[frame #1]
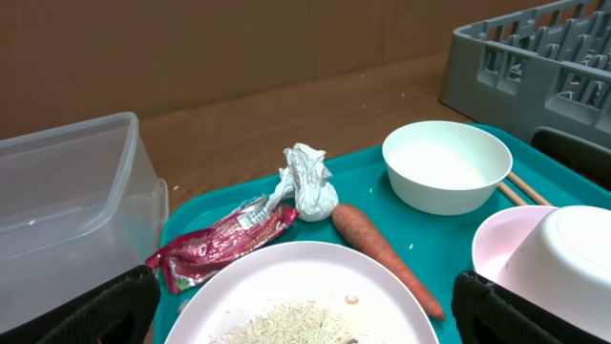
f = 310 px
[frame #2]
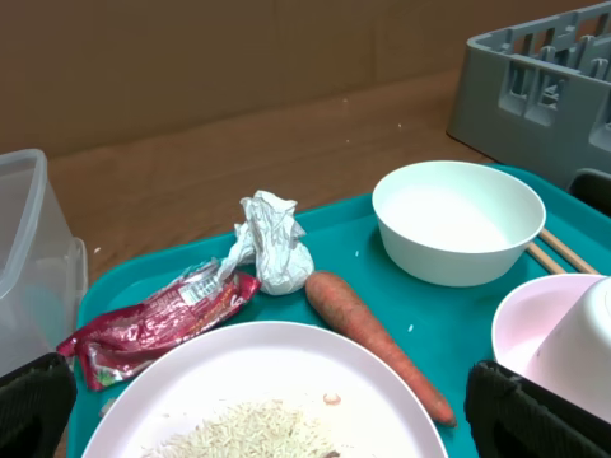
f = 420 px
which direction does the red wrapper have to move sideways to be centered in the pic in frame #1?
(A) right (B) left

(A)

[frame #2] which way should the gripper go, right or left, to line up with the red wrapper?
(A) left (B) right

(A)

